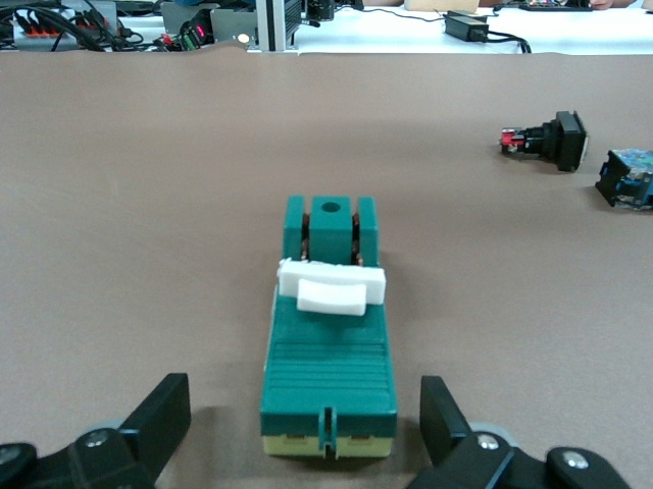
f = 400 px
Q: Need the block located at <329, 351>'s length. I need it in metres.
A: 0.108 metres
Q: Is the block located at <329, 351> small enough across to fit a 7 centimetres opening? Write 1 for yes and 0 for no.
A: 1
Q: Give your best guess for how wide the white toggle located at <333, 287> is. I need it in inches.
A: 0.4 inches
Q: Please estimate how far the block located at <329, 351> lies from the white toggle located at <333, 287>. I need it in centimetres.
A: 2.3 centimetres
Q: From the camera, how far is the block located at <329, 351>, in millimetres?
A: 138 millimetres
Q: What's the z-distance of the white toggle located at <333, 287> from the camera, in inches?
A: 5.5 inches
